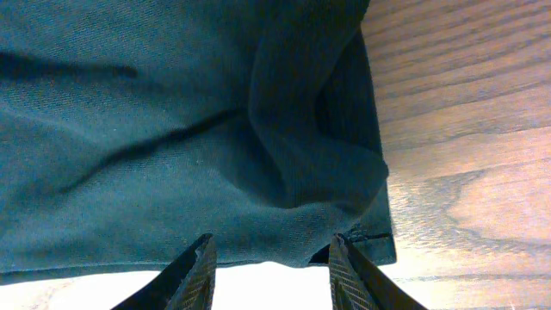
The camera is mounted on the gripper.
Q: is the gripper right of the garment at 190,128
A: yep
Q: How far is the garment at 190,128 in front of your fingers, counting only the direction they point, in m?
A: 0.046
